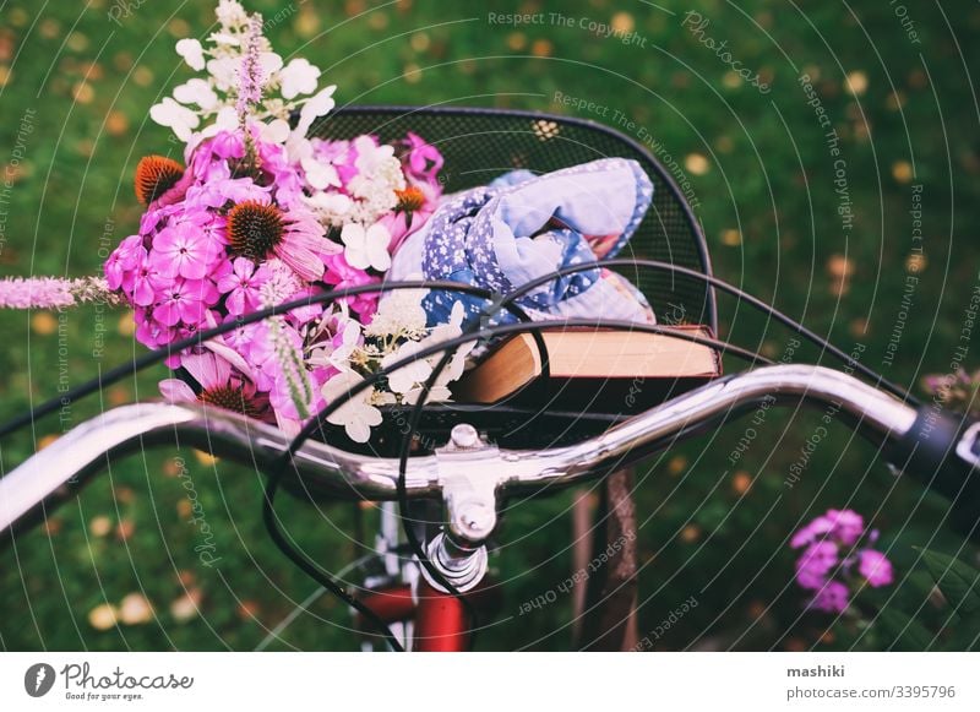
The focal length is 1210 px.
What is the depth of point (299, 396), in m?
0.788
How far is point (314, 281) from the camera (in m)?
0.852
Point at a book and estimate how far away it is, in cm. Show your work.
Location: (591, 369)
Edges: (456, 384), (720, 362)
Size in the image = sqrt((720 - 456)^2 + (384 - 362)^2) = 265 px
Real size ≈ 18.8 cm
Depth = focal length * real size / size in the image = 1210 * 18.8 / 265 = 85.8 cm
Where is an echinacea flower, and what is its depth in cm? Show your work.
Location: (278, 237)
Edges: (228, 217), (336, 251)
Size in the image = sqrt((336 - 228)^2 + (251 - 217)^2) = 113 px
Real size ≈ 7.7 cm
Depth = focal length * real size / size in the image = 1210 * 7.7 / 113 = 82.5 cm
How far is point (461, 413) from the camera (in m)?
0.873
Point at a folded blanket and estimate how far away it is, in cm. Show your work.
Location: (535, 242)
Edges: (393, 266), (638, 224)
Size in the image = sqrt((638 - 393)^2 + (266 - 224)^2) = 249 px
Real size ≈ 18.3 cm
Depth = focal length * real size / size in the image = 1210 * 18.3 / 249 = 88.9 cm
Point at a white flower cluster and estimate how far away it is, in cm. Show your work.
Location: (385, 353)
Edges: (327, 418), (462, 308)
Size in the image = sqrt((462 - 327)^2 + (418 - 308)^2) = 174 px
Real size ≈ 11.8 cm
Depth = focal length * real size / size in the image = 1210 * 11.8 / 174 = 82.1 cm
